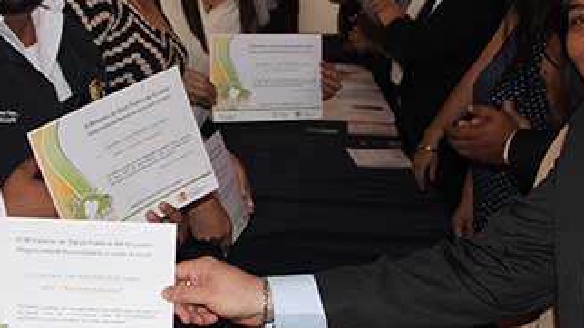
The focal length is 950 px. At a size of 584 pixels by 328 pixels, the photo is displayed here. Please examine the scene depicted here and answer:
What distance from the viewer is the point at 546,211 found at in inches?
58.1

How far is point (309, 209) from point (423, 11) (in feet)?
8.53

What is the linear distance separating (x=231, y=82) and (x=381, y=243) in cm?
82

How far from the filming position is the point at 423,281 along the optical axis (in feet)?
5.08

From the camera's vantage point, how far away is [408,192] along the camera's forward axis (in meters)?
2.91

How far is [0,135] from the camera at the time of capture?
1676mm

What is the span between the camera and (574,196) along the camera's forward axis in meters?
1.27

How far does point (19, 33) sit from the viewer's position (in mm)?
1891

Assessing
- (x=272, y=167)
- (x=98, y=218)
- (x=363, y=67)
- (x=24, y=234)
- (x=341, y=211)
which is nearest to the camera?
(x=24, y=234)

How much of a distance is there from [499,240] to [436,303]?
0.14 meters

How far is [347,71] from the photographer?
6000 millimetres

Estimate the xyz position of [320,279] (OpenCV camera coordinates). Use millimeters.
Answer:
(45, 189, 1579)

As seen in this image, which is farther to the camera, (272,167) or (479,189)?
(272,167)

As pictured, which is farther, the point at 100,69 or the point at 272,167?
the point at 272,167

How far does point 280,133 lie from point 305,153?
0.45 metres

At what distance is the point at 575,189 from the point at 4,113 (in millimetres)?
981

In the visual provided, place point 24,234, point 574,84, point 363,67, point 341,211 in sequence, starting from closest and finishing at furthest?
point 24,234 → point 574,84 → point 341,211 → point 363,67

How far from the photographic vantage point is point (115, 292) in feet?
4.44

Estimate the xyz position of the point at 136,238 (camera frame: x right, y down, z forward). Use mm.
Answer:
(-220, 105, 1354)

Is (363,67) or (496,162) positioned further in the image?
(363,67)

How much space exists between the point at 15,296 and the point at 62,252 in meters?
0.09

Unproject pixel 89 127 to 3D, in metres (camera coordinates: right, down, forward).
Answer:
(-0.35, -0.06, 1.65)

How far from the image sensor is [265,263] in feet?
7.21
